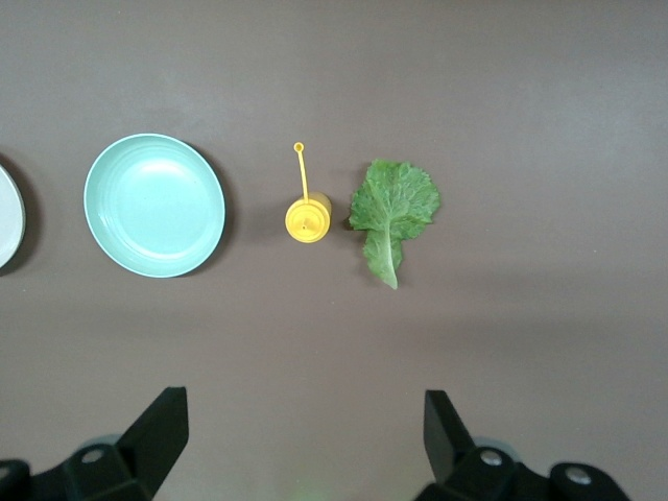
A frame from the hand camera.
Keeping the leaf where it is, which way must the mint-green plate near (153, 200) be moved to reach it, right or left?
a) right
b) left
a
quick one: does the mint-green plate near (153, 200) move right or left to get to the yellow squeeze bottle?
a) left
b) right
b
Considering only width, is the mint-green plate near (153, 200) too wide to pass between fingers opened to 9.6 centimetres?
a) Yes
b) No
a
